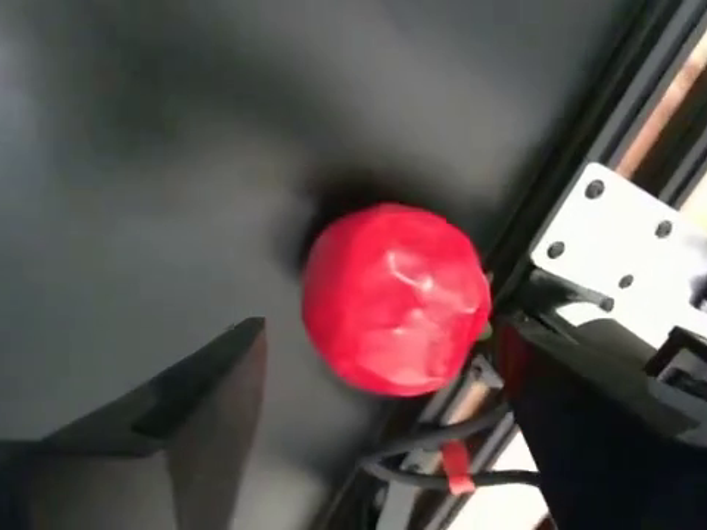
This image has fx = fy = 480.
In camera coordinates, the glossy red round fruit near (396, 302) has a depth of 6.2 inches.
The scene depth at point (410, 343) is 6.3 inches.
The estimated depth of point (561, 108) from the camera is 8.4 inches.
The 3D distance between the glossy red round fruit near (396, 302) and point (92, 368) comes to 5.3 inches.
Comparing point (122, 130) with point (376, 121), the nearer to the camera is point (122, 130).
The scene depth at point (647, 124) is 8.6 inches.
The real-world distance between point (610, 137) and point (410, 343) is approximately 5.3 inches.
